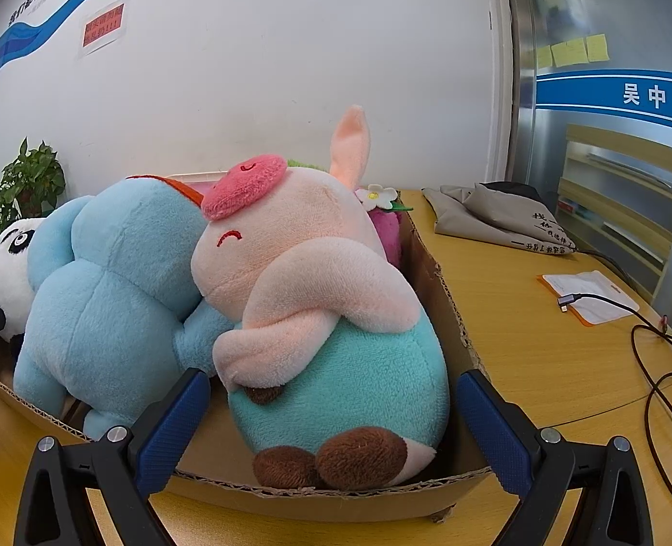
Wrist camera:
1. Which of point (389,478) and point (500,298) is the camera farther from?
point (500,298)
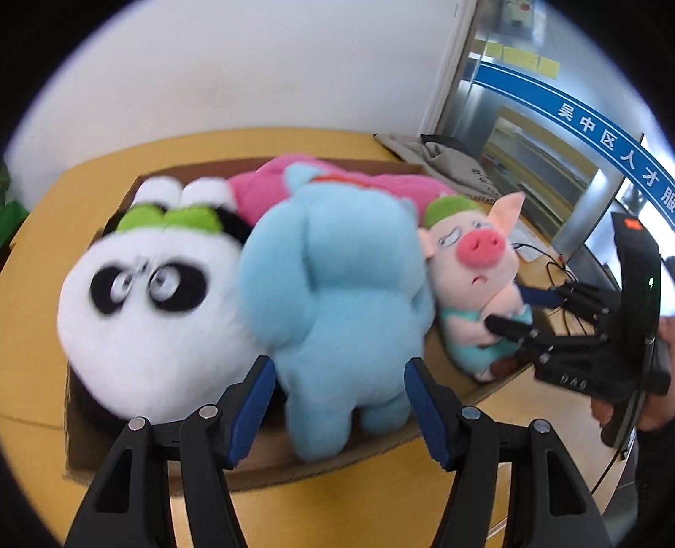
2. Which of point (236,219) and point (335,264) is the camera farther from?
point (236,219)
